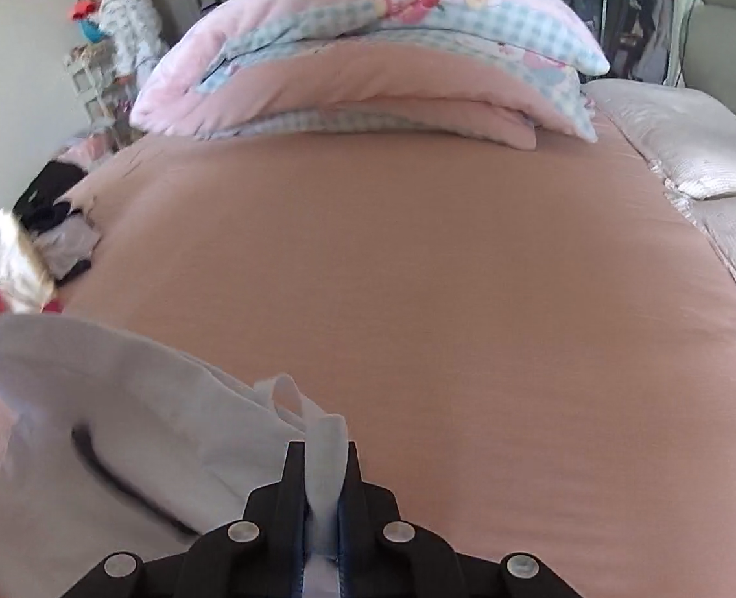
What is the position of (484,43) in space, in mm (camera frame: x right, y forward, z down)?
(198, 539, -421)

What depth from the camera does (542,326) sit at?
0.315 m

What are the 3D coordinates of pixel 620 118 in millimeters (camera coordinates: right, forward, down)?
(548, 675, -402)

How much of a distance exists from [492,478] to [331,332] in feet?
0.596

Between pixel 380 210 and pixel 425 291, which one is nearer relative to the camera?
pixel 425 291

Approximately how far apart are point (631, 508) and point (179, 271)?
20.43 inches

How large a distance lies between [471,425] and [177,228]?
0.510m

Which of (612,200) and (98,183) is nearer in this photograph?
(612,200)

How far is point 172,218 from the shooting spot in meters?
0.593

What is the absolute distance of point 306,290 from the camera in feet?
1.287

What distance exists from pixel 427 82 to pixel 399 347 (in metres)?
0.469

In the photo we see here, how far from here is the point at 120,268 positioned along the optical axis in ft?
1.663

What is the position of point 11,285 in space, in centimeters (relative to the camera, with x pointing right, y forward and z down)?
(-55.0, 44.2, -4.4)

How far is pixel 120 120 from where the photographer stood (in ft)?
7.048

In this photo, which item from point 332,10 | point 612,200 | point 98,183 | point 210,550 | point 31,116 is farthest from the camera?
point 31,116

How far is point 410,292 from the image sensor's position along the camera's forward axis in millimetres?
368

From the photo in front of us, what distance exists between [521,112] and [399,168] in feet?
0.772

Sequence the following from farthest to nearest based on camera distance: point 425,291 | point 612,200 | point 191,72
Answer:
point 191,72 > point 612,200 > point 425,291

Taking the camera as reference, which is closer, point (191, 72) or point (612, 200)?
point (612, 200)

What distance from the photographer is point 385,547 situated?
0.068 metres

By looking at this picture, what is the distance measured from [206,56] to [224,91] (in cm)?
9.8

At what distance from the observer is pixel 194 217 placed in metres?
0.578

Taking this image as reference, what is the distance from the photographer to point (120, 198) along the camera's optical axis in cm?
75.0
